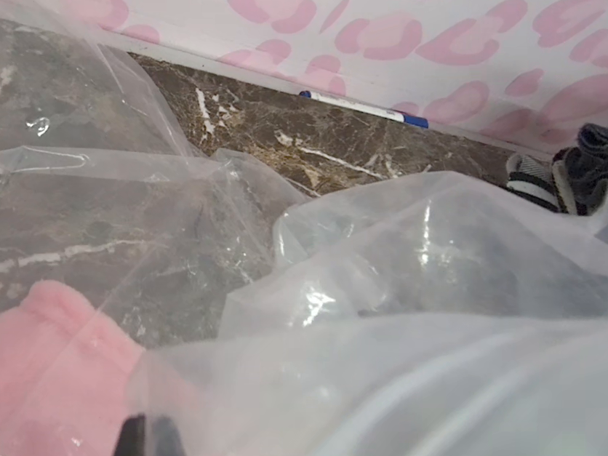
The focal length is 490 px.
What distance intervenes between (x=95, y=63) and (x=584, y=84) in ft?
1.569

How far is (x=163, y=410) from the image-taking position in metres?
0.202

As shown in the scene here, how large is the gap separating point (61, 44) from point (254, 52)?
0.571 feet

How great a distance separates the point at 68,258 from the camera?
0.264 m

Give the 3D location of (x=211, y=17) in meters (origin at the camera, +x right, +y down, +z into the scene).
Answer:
(-0.075, -0.163, 0.386)

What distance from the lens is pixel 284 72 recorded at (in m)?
0.447

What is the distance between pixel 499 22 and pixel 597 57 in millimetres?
121

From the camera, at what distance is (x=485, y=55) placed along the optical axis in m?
0.505

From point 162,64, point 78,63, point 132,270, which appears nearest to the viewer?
point 132,270

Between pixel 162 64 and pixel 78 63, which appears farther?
pixel 162 64

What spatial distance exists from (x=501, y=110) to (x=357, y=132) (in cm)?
19.2

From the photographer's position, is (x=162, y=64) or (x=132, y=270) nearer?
(x=132, y=270)

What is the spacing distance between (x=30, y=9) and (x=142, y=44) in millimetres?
91

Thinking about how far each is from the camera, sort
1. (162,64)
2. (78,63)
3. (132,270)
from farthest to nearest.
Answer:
(162,64) → (78,63) → (132,270)

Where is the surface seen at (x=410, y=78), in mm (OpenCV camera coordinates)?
(96, -136, 510)

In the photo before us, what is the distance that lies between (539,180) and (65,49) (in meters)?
0.439

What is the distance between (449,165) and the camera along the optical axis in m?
0.524

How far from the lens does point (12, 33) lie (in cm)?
29.4

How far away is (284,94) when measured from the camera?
43.5 centimetres

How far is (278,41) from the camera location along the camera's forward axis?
0.428 meters

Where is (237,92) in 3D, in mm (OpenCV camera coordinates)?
(-55, -106, 403)

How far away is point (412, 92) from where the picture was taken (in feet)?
1.733
